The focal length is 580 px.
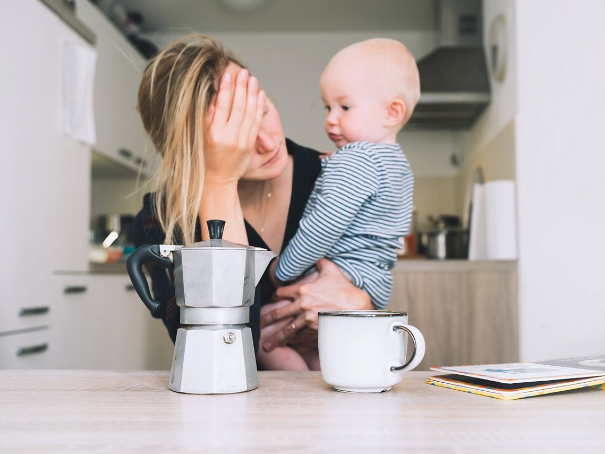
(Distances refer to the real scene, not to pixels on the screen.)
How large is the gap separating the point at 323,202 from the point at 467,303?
1188 mm

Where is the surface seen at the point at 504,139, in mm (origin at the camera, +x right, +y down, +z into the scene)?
(725, -314, 2093)

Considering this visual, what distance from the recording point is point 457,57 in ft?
8.62

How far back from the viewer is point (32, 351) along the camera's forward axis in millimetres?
1845

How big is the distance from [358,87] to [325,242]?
374mm

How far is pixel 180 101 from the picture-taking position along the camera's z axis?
100cm

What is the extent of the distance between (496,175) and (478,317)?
58 cm

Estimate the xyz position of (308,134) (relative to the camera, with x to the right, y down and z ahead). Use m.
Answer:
(0.04, -0.56, 3.53)

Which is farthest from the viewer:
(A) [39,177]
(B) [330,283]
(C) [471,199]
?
(C) [471,199]

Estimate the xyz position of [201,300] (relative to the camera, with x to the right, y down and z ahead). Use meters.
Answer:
(-0.11, 0.08, 0.66)

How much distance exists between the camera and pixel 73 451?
44 centimetres

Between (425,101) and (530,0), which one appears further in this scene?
(425,101)

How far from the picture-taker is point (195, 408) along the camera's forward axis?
57 centimetres

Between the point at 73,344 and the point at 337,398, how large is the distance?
1800 mm

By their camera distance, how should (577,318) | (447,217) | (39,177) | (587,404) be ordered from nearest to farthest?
(587,404) < (577,318) < (39,177) < (447,217)

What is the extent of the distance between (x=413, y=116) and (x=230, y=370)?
8.18 feet

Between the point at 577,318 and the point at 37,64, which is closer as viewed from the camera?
the point at 577,318

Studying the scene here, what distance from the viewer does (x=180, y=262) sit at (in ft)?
2.18

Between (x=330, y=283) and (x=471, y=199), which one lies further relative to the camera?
(x=471, y=199)

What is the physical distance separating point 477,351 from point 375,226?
3.65ft

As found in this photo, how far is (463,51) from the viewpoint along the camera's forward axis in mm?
2624

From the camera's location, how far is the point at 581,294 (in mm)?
1566

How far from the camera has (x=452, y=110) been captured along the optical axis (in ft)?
8.87
